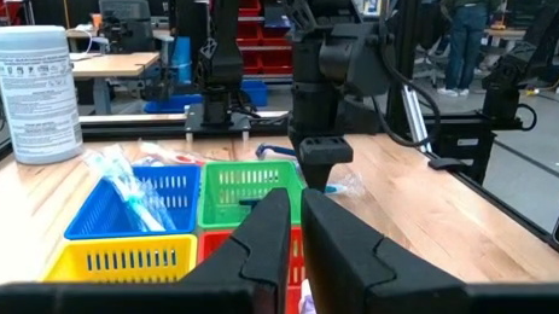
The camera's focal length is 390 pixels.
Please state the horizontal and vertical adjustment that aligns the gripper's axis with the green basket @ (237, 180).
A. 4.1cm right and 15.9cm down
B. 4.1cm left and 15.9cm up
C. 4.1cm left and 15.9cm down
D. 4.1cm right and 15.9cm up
C. 4.1cm left and 15.9cm down
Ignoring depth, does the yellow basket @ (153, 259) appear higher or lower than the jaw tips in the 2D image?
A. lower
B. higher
A. lower
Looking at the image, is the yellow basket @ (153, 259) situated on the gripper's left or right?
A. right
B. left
B. left
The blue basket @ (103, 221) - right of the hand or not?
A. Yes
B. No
B. No
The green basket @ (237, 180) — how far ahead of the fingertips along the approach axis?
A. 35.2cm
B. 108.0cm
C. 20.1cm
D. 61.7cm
A. 35.2cm
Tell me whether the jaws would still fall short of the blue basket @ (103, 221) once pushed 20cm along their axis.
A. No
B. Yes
B. Yes
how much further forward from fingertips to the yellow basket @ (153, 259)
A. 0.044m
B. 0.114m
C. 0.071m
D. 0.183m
D. 0.183m
